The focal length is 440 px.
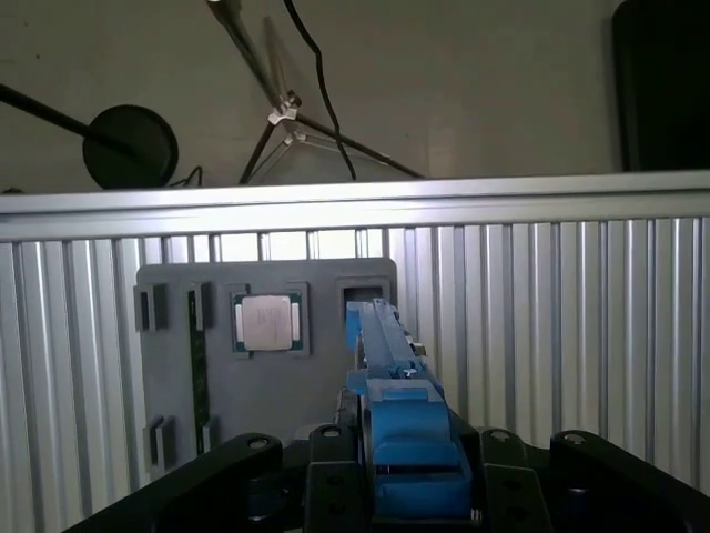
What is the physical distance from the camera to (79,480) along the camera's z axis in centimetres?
35.7

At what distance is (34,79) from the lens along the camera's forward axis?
115.8cm

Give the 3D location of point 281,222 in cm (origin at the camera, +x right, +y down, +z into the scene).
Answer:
(-5.9, -4.0, 35.6)

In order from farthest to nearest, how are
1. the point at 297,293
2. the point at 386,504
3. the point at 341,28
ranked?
1. the point at 341,28
2. the point at 297,293
3. the point at 386,504

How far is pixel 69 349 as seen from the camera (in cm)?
35.4

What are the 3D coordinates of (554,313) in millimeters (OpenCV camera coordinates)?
(167, 34, 367)

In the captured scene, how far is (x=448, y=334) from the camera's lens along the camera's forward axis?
0.361m

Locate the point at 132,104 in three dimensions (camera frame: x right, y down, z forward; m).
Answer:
(-0.591, -0.446, 1.159)

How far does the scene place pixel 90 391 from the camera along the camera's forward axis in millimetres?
355

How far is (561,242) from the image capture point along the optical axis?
0.364m

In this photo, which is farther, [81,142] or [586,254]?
[81,142]

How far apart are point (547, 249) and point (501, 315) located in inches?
2.65

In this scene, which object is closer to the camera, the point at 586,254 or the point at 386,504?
the point at 386,504

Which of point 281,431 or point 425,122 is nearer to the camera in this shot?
point 281,431

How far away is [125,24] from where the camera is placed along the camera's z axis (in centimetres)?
115.7

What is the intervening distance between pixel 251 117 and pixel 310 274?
37.18 inches

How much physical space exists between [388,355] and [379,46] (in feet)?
3.892

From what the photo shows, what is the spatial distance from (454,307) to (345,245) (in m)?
0.102

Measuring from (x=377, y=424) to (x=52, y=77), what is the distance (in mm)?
1438

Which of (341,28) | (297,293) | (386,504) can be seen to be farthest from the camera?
(341,28)

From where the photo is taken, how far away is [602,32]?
118.3 centimetres

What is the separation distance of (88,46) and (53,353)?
45.04 inches

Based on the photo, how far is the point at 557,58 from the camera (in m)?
1.178
